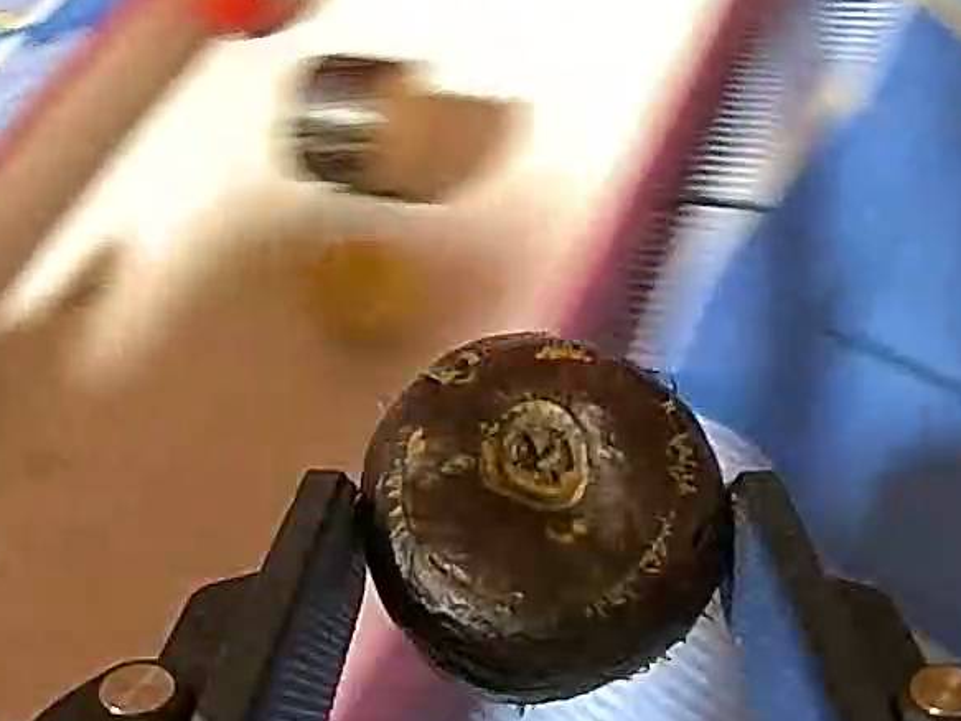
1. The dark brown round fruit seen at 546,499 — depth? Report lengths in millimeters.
Estimated at 110 mm.
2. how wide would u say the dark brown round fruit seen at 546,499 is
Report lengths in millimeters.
About 42 mm across.
